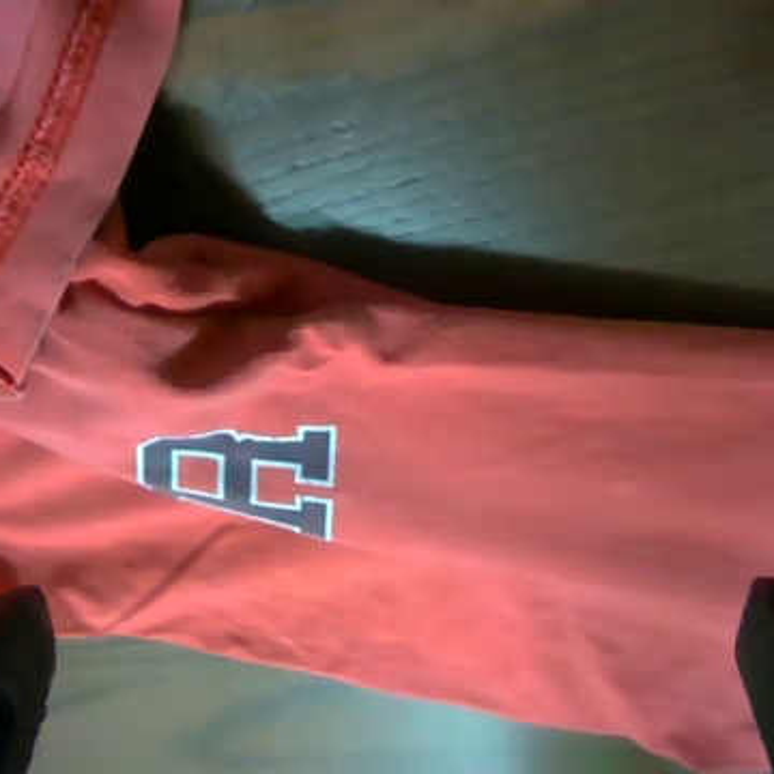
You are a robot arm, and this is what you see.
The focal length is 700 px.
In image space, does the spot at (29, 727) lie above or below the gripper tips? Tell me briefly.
The spot at (29, 727) appears below the gripper tips in the picture.
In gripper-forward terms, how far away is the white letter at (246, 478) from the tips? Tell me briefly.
Roughly 84 millimetres ahead of the tips.
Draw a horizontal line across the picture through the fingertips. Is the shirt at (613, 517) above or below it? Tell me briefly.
In the picture, the shirt at (613, 517) is above the fingertips.
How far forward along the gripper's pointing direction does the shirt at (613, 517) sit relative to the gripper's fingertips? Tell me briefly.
Around 92 millimetres to go.
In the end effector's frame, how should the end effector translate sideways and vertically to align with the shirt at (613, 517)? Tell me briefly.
Shift 63 millimetres right and 45 millimetres down.
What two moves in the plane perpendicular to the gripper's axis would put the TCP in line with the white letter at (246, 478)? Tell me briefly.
The gripper should go 38 millimetres left and 27 millimetres down.
